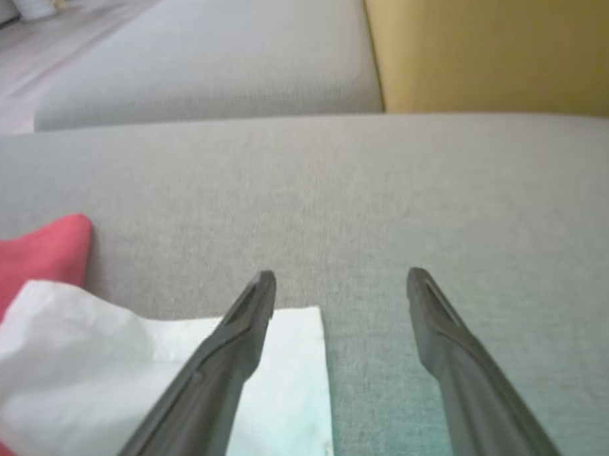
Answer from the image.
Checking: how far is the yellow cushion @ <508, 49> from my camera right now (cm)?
35.6 cm
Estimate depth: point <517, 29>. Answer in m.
0.342 m
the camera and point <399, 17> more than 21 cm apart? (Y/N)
Y
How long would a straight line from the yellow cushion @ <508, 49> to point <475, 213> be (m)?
0.271 m
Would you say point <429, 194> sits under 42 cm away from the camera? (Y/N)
Y
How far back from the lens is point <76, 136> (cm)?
34.9 cm
